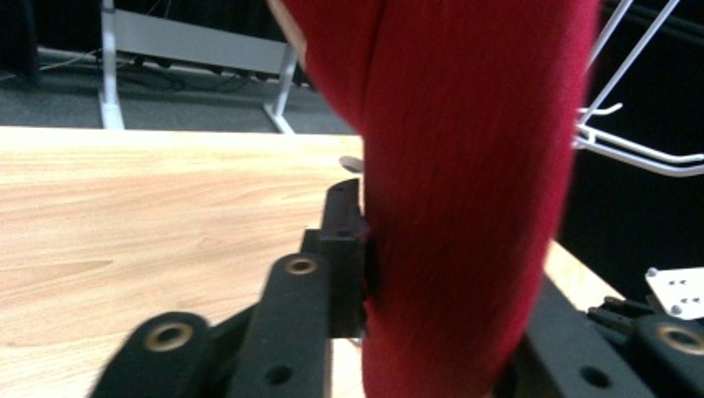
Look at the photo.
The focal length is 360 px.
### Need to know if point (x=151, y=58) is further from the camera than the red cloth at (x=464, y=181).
Yes

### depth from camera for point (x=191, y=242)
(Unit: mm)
Roughly 310 mm

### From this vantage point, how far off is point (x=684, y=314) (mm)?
Roughly 271 mm

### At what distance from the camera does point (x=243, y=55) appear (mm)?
Roughly 1603 mm

